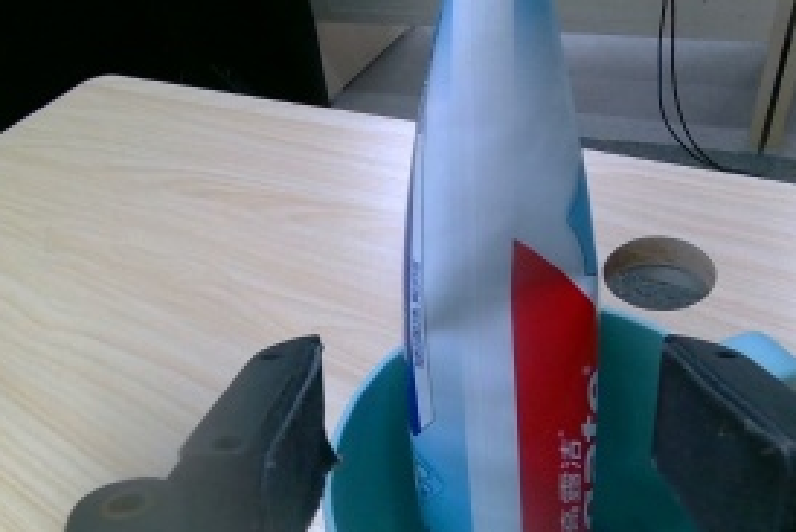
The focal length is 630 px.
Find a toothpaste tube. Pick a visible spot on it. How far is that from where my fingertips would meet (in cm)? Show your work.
Where the fingertips would meet: pixel (484, 379), depth ≈ 11.2 cm
Toothpaste tube: pixel (501, 263), depth ≈ 12.3 cm
Ahead = object depth - fingertip depth = 12.3 - 11.2 = 1.1 cm
Right of the fingertips ≈ 0.4 cm
Down from the fingertips ≈ -2.2 cm
Distance = sqrt(ahead^2 + right^2 + down^2) = sqrt(1.1^2 + 0.4^2 + (-2.2)^2) = 2.5 cm
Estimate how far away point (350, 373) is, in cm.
28.5
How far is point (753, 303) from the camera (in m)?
0.270
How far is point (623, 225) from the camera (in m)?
0.316
